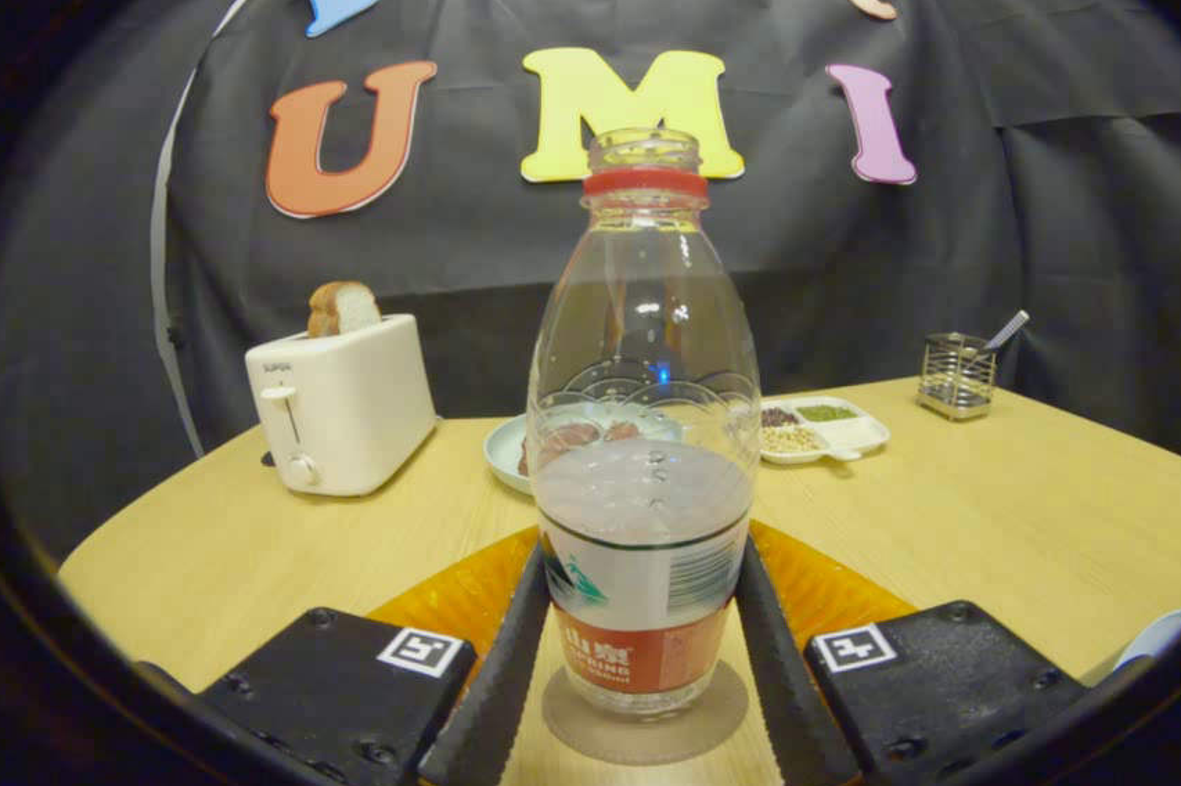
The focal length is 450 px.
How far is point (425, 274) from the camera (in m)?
0.561
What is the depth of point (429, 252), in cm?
56.0
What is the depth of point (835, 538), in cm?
26.4
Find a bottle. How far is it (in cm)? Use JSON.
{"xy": [641, 449], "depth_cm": 9.2}
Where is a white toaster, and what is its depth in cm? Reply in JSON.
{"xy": [339, 386], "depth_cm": 31.4}
